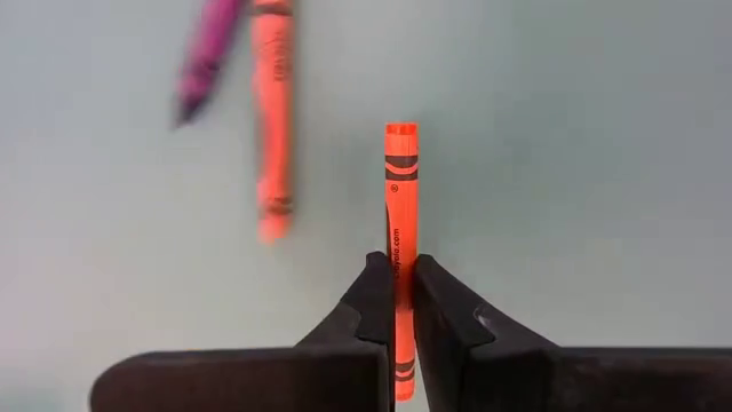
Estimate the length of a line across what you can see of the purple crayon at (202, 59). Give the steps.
Actual size ≈ 1.3 cm
Opposite edges: (188, 55), (220, 65)
Apparent size = √((220 − 188)² + (65 − 55)²) = 34 px
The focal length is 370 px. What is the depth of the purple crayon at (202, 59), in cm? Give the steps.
Depth = focal length × actual size / apparent size = 370 × 1.3 / 34 = 14.1 cm
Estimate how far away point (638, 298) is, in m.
0.133
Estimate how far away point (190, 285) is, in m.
0.167
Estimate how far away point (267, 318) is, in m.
0.165
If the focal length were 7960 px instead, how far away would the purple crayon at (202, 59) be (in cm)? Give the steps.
Depth = focal length × actual size / apparent size = 7960 × 1.3 / 34 = 304.4 cm
